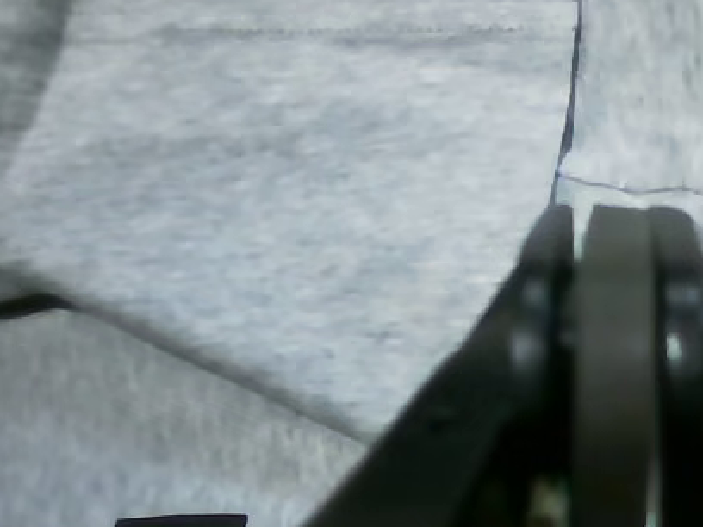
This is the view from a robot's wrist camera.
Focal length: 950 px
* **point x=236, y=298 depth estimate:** 123 mm
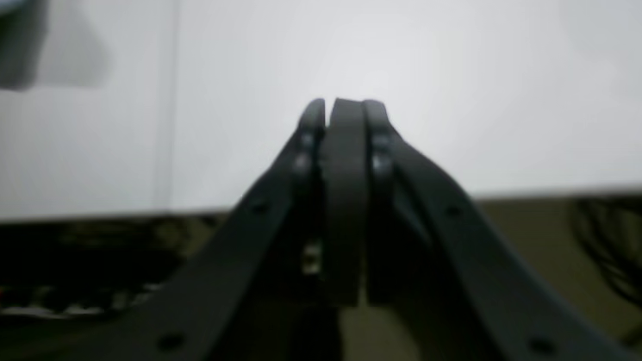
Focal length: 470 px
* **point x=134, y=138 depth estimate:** 213 mm
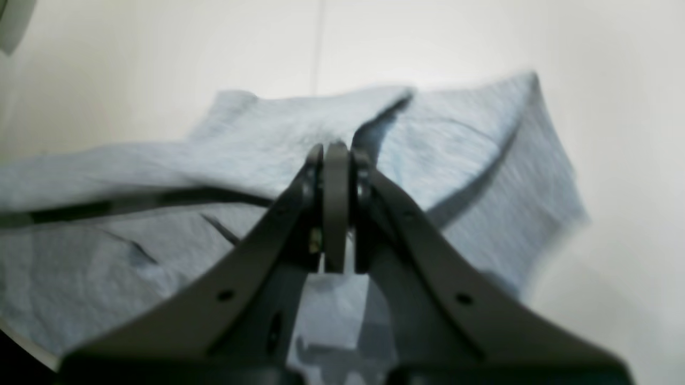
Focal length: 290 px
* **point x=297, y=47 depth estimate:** 228 mm
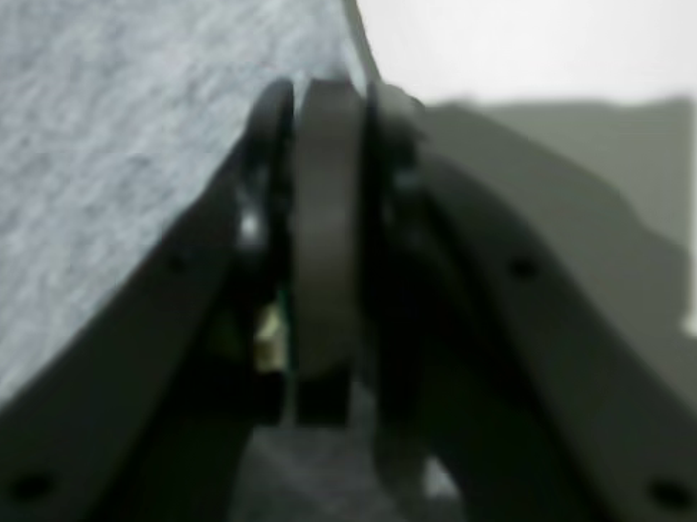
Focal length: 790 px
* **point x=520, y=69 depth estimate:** 116 mm
